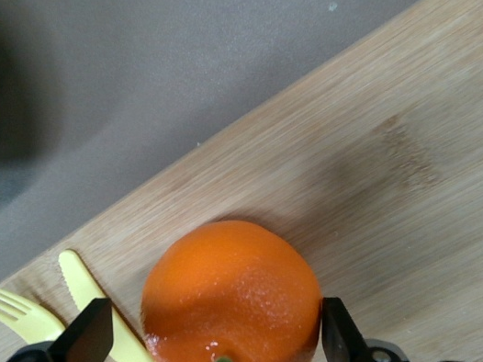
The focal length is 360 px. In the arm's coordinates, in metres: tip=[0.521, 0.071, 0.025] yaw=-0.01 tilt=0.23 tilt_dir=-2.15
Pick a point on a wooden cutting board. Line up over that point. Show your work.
Wooden cutting board: at (387, 164)
Spot straight below the gripper: (218, 305)
Error right in the image: about 0.076 m
Error up in the image: about 0.062 m
Image right, in the arm's axes = (cos(yaw), sin(yaw)) = (cos(-0.01), sin(-0.01)) = (1.000, -0.010)
Image up, in the arm's axes = (-sin(yaw), cos(yaw)) = (0.010, 1.000)
Move = error right * image right + error up * image up = 0.076 * (1.000, -0.010) + 0.062 * (0.010, 1.000) = (0.077, 0.061) m
New position = tip + move = (0.521, 0.071) + (0.077, 0.061) = (0.598, 0.132) m
Length of the move = sqrt(0.077^2 + 0.061^2) = 0.098 m
Lined up before the move (within 0.02 m)? 0.098 >= 0.02, so no
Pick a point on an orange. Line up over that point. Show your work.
Orange: at (232, 296)
Spot straight below the gripper: (218, 305)
Error right in the image: about 0.012 m
Error up in the image: about 0.026 m
Image right, in the arm's axes = (cos(yaw), sin(yaw)) = (cos(-0.01), sin(-0.01)) = (1.000, -0.010)
Image up, in the arm's axes = (-sin(yaw), cos(yaw)) = (0.010, 1.000)
Move = error right * image right + error up * image up = 0.012 * (1.000, -0.010) + 0.026 * (0.010, 1.000) = (0.012, 0.026) m
New position = tip + move = (0.521, 0.071) + (0.012, 0.026) = (0.533, 0.097) m
Length of the move = sqrt(0.012^2 + 0.026^2) = 0.029 m
Lined up before the move (within 0.02 m)? 0.029 >= 0.02, so no
